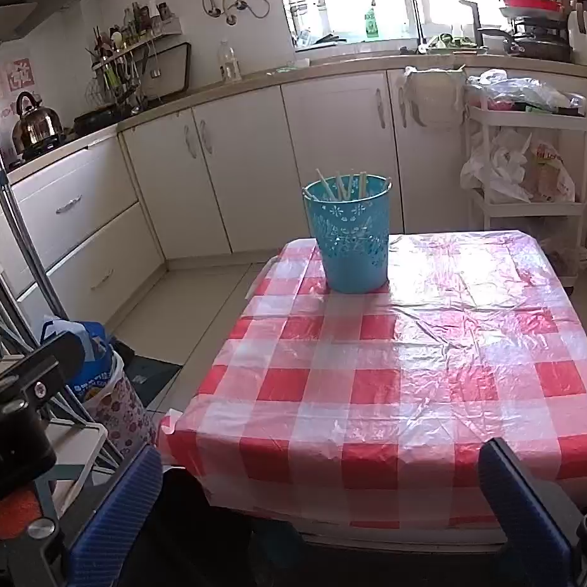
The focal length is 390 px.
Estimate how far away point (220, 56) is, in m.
1.477
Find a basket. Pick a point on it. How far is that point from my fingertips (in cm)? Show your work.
Where the fingertips would meet: at (324, 445), depth ~ 12.9 cm
Basket: at (351, 228), depth ~ 52.9 cm
Ahead = object depth - fingertip depth = 52.9 - 12.9 = 40.0 cm
Right of the fingertips ~ 4.1 cm
Down from the fingertips ~ -18.8 cm
Distance = sqrt(ahead**2 + right**2 + down**2) = sqrt(40.0**2 + 4.1**2 + (-18.8)**2) = 44.4 cm
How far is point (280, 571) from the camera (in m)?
0.661
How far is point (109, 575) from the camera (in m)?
0.074
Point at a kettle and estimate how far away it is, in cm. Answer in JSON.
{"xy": [38, 126], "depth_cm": 113.9}
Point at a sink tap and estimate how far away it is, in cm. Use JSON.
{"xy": [421, 40], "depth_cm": 124.1}
